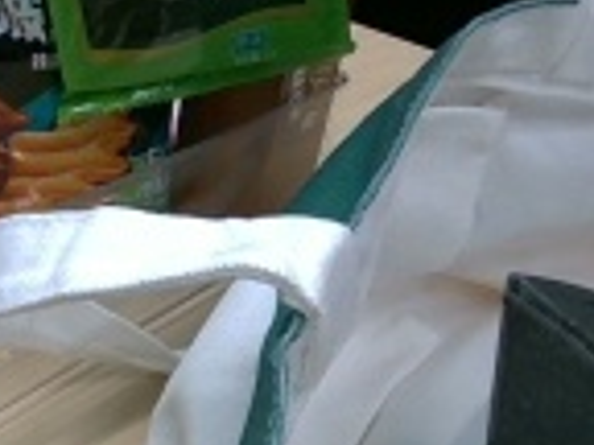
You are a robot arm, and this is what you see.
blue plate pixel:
Not in frame.
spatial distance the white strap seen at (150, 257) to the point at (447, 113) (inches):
5.6
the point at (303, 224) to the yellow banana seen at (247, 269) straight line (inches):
Yellow banana not found.
